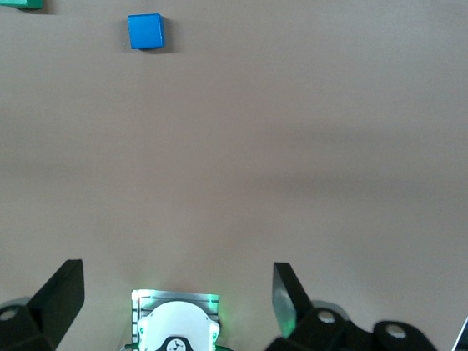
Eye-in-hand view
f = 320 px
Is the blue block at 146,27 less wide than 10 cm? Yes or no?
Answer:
Yes
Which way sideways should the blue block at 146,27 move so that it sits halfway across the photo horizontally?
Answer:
right
